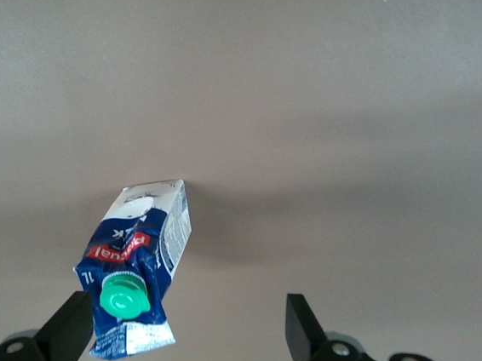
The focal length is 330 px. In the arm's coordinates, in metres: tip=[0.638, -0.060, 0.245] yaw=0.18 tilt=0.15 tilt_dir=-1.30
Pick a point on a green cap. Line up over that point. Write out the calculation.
Green cap: pixel (123, 295)
Spot straight below the gripper: (200, 178)
Gap right in the image ≈ -0.048 m
Gap up in the image ≈ -0.031 m
Image right, in the arm's axes = (cos(yaw), sin(yaw)) = (cos(0.18), sin(0.18)) = (0.984, 0.179)
Image up, in the arm's axes = (-sin(yaw), cos(yaw)) = (-0.179, 0.984)
Move = gap right × image right + gap up × image up = -0.048 × (0.984, 0.179) + (-0.031) × (-0.179, 0.984) = (-0.042, -0.039) m
Target = tip + move = (0.638, -0.060) + (-0.042, -0.039) = (0.596, -0.099) m
Distance to move = √((-0.042)² + (-0.039)²) = 0.057 m
Already lined up (within 0.02 m)? 0.057 ≥ 0.02, so no
